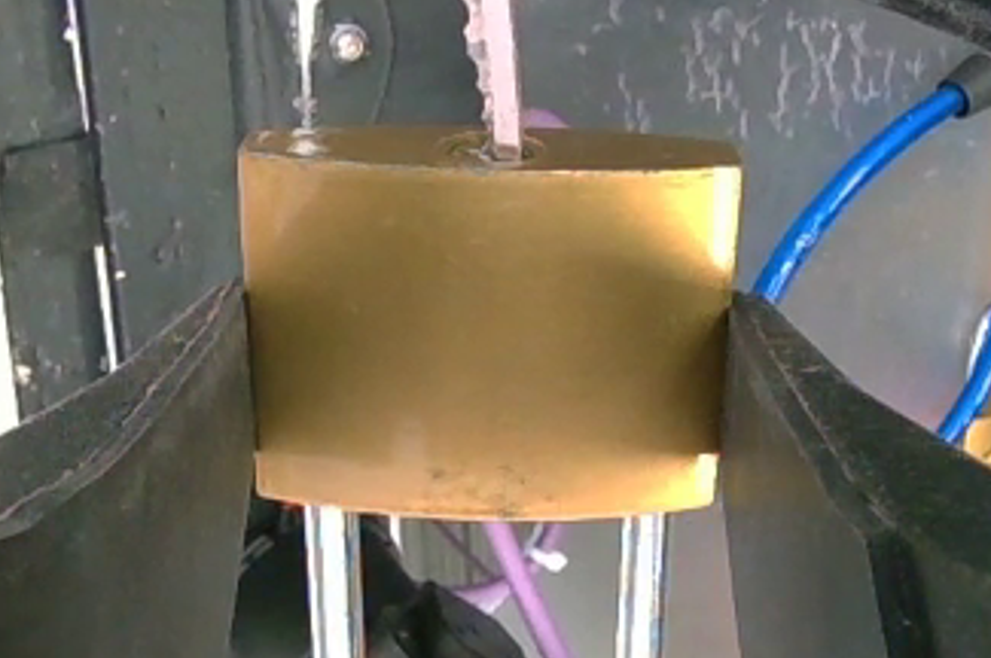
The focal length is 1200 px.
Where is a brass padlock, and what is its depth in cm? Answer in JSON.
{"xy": [486, 339], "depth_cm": 13.1}
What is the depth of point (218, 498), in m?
0.11
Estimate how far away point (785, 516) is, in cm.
10.0
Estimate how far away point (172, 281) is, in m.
0.36
